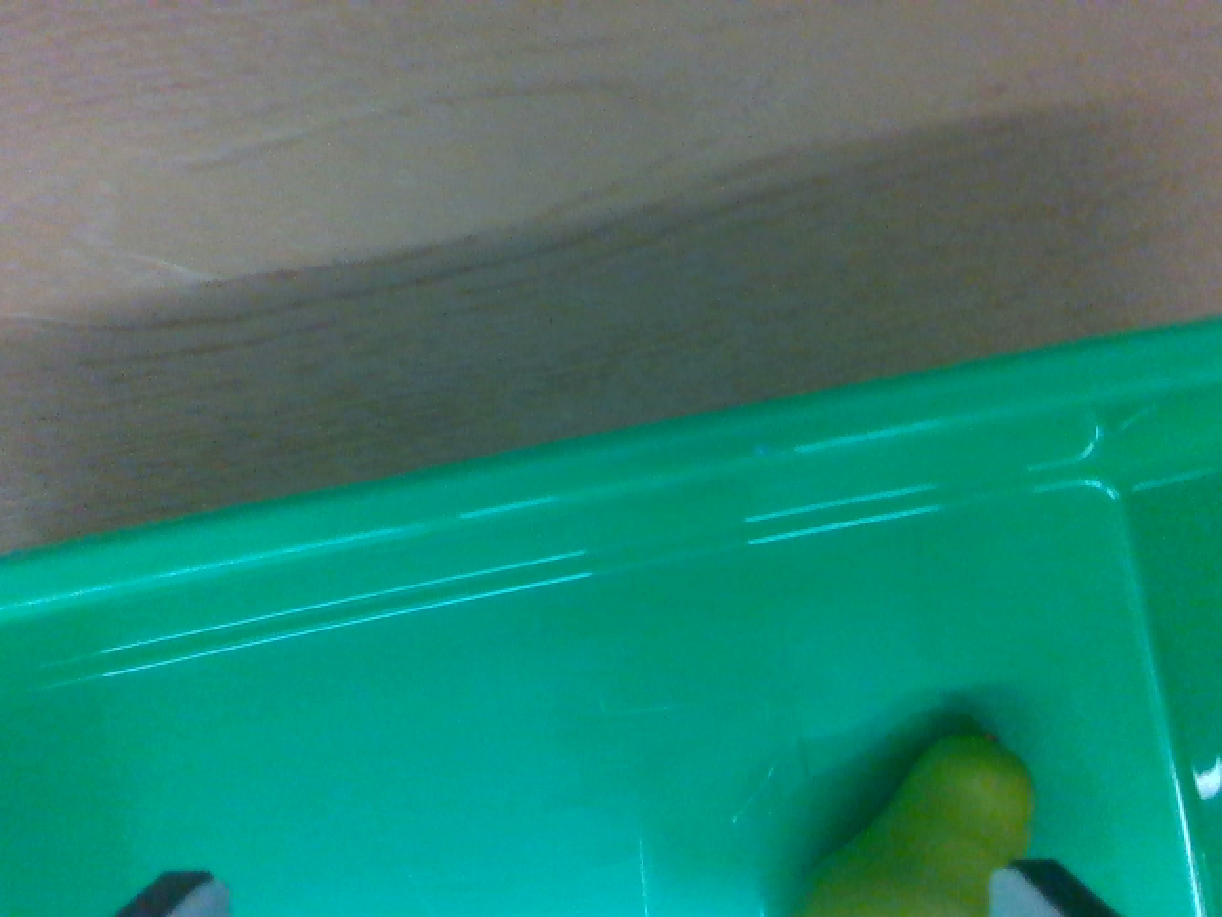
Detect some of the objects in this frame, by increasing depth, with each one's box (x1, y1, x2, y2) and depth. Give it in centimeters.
- green pear: [802, 736, 1033, 917]; 30.3 cm
- green plastic tray: [0, 325, 1222, 917]; 33.8 cm

